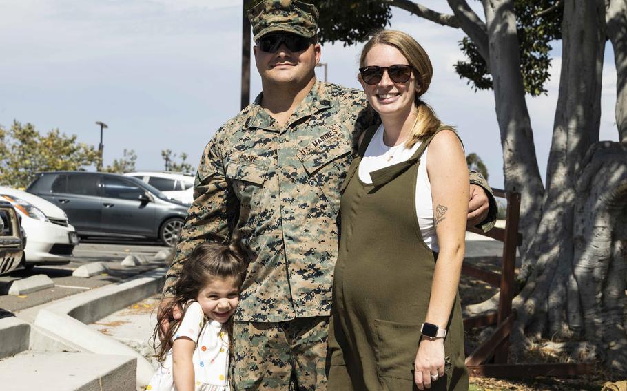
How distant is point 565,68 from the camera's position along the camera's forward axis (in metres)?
8.49

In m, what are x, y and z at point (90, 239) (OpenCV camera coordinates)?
(-5.19, 1.02, 17.45)

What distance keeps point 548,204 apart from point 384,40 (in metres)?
6.27

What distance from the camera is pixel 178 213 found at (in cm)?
1591

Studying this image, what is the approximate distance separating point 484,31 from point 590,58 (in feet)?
5.59

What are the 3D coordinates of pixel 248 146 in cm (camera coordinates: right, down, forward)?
(-27, -20, 312)

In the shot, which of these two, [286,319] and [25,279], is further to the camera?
[25,279]

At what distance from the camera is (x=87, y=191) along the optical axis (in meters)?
16.1

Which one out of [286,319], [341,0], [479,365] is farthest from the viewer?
[341,0]

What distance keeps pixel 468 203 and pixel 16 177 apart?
2861 centimetres

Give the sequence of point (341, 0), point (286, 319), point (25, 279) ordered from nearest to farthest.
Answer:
point (286, 319)
point (25, 279)
point (341, 0)

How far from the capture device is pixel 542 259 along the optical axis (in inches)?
325

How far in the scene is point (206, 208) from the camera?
127 inches

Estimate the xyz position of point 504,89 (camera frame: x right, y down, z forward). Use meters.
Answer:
(2.29, -1.28, 9.00)

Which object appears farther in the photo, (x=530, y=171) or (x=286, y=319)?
(x=530, y=171)

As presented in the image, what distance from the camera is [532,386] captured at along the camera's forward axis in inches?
256

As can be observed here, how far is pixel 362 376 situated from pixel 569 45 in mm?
6825

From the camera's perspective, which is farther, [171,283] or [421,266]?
[171,283]

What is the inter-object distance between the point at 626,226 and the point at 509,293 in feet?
4.86

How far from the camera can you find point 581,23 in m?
8.26

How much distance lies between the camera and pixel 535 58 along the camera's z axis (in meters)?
13.4

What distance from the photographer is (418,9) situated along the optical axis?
397 inches

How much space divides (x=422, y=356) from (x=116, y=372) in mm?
2874
